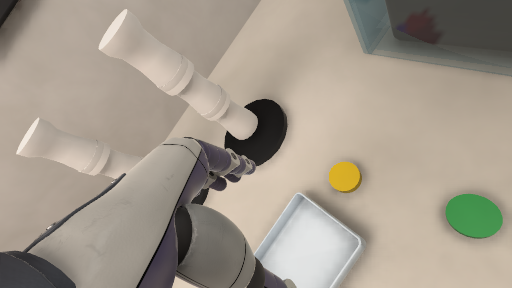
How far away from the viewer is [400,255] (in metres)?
0.328

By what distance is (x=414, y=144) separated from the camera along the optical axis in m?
0.373

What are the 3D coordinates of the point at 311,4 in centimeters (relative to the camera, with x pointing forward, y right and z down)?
(66.2, 15.4, -38.7)

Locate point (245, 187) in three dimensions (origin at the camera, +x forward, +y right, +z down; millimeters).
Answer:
(539, -24, 98)

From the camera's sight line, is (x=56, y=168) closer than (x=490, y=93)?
No

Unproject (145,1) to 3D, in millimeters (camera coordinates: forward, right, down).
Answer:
(1336, -619, -798)

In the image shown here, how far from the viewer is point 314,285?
37.4 cm

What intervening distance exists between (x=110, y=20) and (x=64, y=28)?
8.45 inches

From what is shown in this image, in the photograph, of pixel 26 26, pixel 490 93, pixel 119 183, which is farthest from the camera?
pixel 26 26

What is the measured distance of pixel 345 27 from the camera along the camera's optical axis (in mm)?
554

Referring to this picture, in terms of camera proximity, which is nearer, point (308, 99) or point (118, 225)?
point (118, 225)

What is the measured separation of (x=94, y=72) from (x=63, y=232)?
5.181 feet

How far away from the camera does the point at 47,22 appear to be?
3.751 ft

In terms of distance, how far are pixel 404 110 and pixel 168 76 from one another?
394 mm

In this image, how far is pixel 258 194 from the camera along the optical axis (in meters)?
0.510

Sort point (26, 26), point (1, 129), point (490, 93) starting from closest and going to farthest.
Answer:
point (490, 93), point (26, 26), point (1, 129)

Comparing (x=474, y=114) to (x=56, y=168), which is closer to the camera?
(x=474, y=114)

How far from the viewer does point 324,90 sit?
0.517 m

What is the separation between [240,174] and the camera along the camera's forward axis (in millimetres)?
203

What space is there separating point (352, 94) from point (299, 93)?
12.4 cm

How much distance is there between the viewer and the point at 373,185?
15.11 inches

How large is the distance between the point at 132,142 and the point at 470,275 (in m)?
1.729

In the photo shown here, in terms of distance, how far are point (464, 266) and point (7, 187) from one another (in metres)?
1.920
